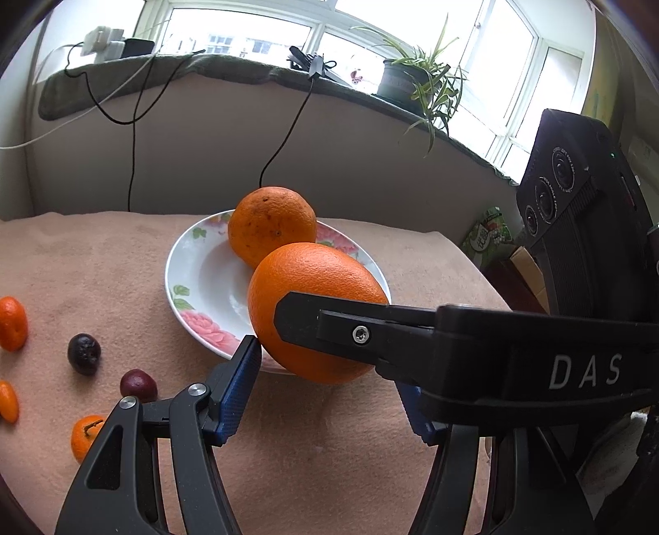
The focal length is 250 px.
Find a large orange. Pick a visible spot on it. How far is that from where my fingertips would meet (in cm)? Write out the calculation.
Where the fingertips would meet: pixel (324, 339), depth: about 13.1 cm
Large orange: pixel (271, 218), depth: about 18.4 cm
Forward = object depth - fingertip depth = 18.4 - 13.1 = 5.3 cm
Right of the fingertips: about -4.0 cm
Down from the fingertips: about -7.6 cm
Distance = sqrt(forward^2 + right^2 + down^2) = sqrt(5.3^2 + (-4.0)^2 + (-7.6)^2) = 10.1 cm
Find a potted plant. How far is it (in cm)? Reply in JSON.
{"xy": [417, 82], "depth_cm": 30.4}
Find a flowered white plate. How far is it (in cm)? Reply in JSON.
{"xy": [206, 281], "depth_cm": 18.0}
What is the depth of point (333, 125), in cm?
37.8
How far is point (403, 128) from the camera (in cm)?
42.2
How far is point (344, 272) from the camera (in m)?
0.111
